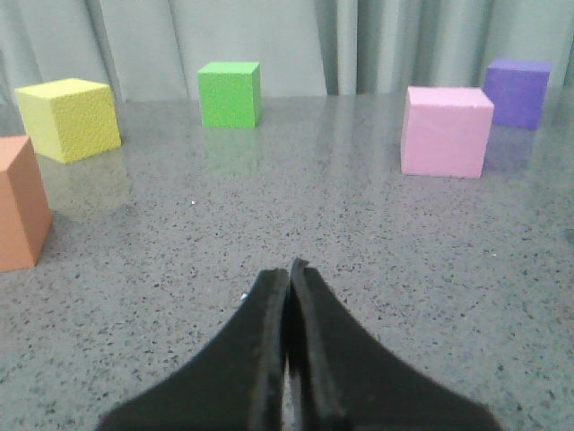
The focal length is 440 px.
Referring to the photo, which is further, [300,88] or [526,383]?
[300,88]

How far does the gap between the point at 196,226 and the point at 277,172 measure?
105 mm

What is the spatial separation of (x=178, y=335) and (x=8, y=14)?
1.791 ft

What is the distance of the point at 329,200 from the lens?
332mm

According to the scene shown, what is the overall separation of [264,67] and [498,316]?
0.481m

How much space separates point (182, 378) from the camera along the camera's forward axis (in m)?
0.067

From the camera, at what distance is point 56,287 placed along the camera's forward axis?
0.799 ft

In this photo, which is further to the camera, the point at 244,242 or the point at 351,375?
the point at 244,242

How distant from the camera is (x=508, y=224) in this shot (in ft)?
0.976

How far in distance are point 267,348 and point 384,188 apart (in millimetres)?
287

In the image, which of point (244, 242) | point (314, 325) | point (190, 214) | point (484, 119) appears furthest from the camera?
point (484, 119)

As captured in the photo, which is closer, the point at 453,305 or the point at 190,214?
the point at 453,305

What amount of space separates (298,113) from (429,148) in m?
0.221

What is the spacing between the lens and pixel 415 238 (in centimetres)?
28.3

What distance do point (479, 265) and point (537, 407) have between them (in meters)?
0.095

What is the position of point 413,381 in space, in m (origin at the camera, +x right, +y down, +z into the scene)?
(0.019, 0.028, 0.067)

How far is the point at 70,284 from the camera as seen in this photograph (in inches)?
9.67

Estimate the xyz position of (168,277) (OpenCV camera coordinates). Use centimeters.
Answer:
(-6.8, 4.6, 25.0)

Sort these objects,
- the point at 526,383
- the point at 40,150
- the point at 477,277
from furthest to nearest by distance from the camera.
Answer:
the point at 40,150 > the point at 477,277 > the point at 526,383

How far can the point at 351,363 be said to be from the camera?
72 millimetres

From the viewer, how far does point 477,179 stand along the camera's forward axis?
0.363 m

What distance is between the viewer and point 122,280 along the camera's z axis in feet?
0.812

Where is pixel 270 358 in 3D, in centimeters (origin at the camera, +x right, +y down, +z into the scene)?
(-0.3, 2.8, 7.7)
